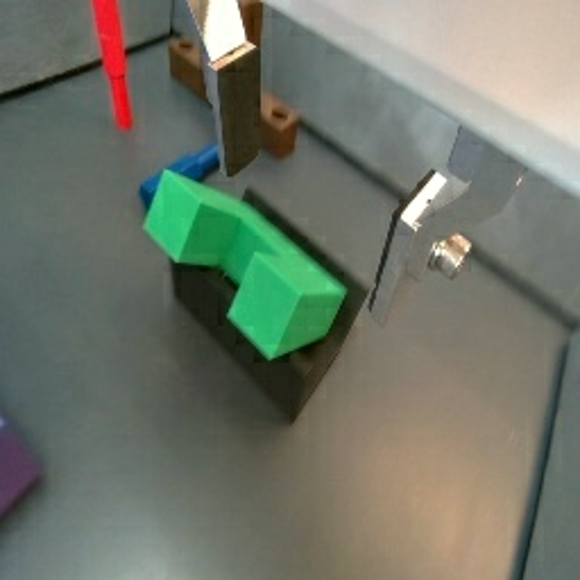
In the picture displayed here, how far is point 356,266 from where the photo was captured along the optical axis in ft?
1.055

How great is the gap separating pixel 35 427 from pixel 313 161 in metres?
0.308

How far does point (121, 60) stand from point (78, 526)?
30.1 cm

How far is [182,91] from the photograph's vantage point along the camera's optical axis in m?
0.427

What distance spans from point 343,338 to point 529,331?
0.180 m

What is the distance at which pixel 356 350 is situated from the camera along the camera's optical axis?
10.87 inches

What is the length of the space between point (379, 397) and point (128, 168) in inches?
10.99

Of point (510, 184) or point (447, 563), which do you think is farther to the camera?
point (447, 563)

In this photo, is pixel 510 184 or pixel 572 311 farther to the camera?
pixel 572 311

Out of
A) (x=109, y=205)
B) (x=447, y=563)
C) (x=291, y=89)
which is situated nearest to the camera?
(x=447, y=563)

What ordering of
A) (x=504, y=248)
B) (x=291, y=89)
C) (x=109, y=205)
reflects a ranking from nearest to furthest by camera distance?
(x=109, y=205)
(x=504, y=248)
(x=291, y=89)

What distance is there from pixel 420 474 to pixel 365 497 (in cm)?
4.1

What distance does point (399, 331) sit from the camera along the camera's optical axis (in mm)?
291

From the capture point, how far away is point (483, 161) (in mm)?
87

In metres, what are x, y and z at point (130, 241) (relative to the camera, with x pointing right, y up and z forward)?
(-0.129, 0.032, 0.298)

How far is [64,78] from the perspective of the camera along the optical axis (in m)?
0.407

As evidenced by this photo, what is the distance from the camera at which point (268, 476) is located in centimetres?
21.9

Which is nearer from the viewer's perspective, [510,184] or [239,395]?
[510,184]

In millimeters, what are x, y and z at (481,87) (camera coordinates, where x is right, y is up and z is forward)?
(35, 27, 62)

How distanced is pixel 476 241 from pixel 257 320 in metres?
0.272

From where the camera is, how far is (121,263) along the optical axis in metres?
0.285

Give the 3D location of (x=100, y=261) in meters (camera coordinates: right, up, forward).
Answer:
(-0.146, 0.019, 0.283)

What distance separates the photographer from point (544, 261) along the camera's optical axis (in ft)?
1.082
